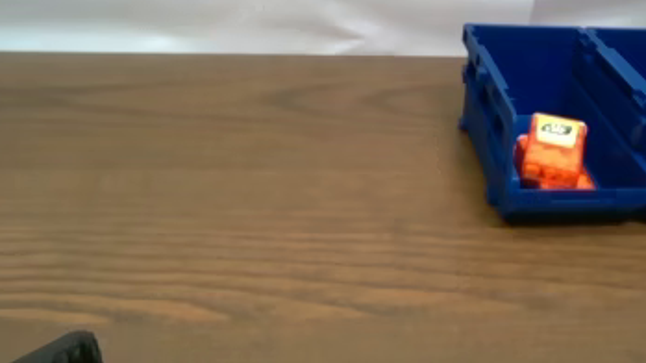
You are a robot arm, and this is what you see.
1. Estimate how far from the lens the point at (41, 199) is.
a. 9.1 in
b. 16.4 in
b. 16.4 in
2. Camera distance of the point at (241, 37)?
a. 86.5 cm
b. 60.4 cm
b. 60.4 cm
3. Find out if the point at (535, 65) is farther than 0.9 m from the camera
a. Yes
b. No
b. No
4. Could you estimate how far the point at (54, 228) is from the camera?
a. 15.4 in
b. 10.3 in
a. 15.4 in
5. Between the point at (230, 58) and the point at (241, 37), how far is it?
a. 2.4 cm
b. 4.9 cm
a. 2.4 cm
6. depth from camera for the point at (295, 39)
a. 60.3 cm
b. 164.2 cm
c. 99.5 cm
a. 60.3 cm
